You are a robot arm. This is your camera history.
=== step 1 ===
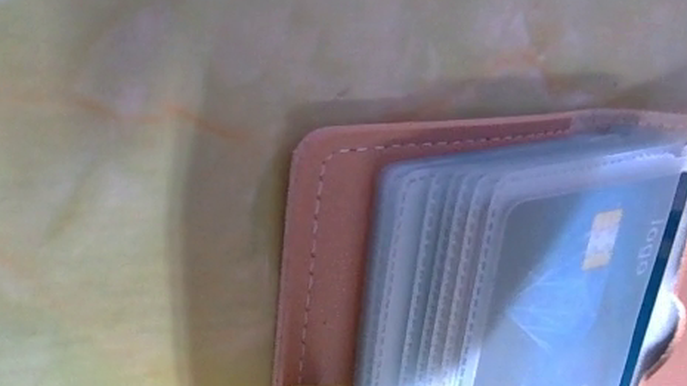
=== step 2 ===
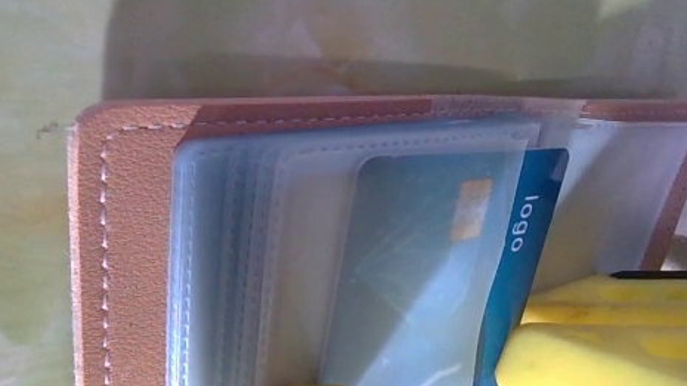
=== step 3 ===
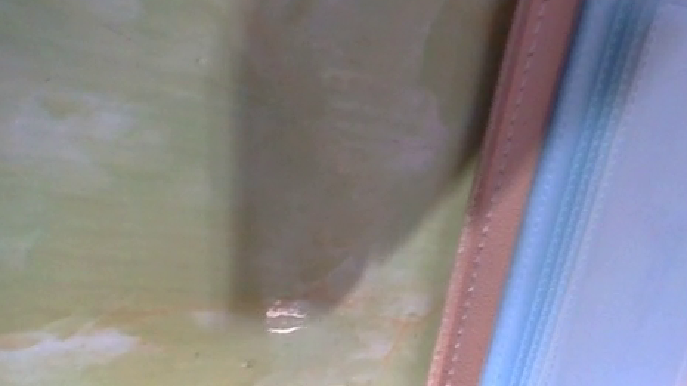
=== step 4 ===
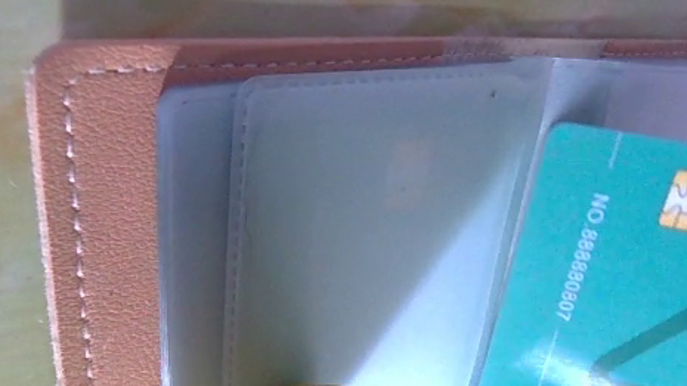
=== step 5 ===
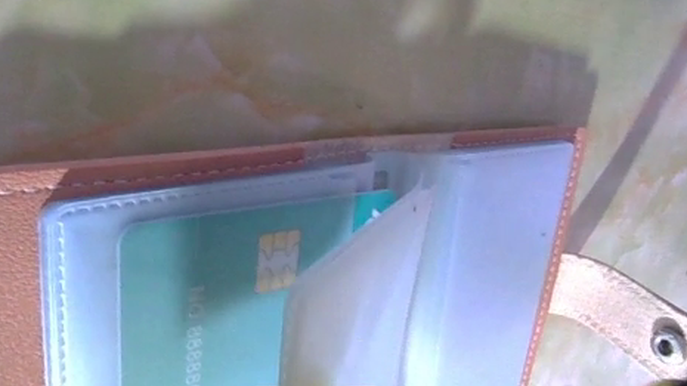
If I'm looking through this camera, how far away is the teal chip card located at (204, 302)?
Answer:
Roughly 94mm.
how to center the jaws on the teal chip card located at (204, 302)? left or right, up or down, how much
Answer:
The offset is 18mm left and 12mm up.
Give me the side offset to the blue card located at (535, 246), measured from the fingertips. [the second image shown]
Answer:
I'd say 44mm right.
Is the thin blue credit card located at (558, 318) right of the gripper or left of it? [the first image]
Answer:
Right!
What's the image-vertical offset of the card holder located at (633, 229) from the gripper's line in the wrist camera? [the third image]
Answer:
A correction of 10mm up.
